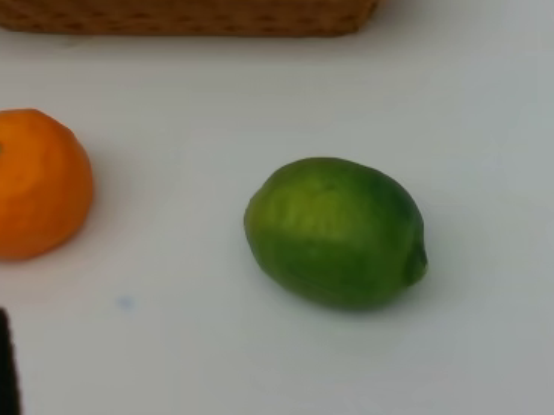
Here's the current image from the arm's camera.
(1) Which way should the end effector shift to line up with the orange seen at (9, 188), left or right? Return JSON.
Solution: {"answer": "left"}
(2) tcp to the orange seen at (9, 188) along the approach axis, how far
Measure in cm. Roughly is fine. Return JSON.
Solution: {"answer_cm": 27}
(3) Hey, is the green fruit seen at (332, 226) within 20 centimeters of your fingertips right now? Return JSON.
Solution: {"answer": false}
